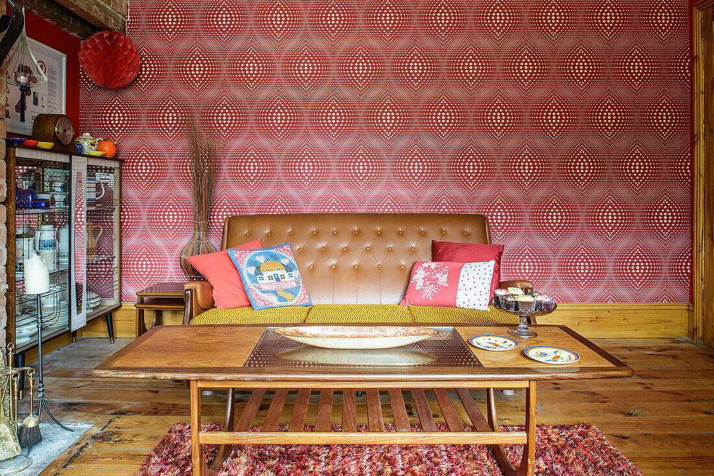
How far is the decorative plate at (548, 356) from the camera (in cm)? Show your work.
Edge pixels: (524, 351), (579, 358)
Physical size ≈ 17.9 cm
Apparent size = √((579 - 524)² + (358 - 351)²) = 55 px
Focal length ≈ 450 px
Distance = focal length · physical size / apparent size = 450 · 17.9 / 55 = 146.5 cm
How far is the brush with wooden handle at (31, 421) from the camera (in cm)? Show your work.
Edge pixels: (28, 369), (36, 445)
Physical size ≈ 30.8 cm
Apparent size = √((36 - 28)² + (445 - 369)²) = 76 px
Distance = focal length · physical size / apparent size = 450 · 30.8 / 76 = 182.4 cm
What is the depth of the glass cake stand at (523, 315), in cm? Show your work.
Edge pixels: (493, 301), (556, 307)
Physical size ≈ 24.0 cm
Apparent size = √((556 - 493)² + (307 - 301)²) = 63 px
Distance = focal length · physical size / apparent size = 450 · 24.0 / 63 = 171.4 cm
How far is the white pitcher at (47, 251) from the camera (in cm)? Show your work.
Edge pixels: (46, 224), (49, 272)
Physical size ≈ 29.2 cm
Apparent size = √((49 - 46)² + (272 - 224)²) = 48 px
Distance = focal length · physical size / apparent size = 450 · 29.2 / 48 = 273.8 cm
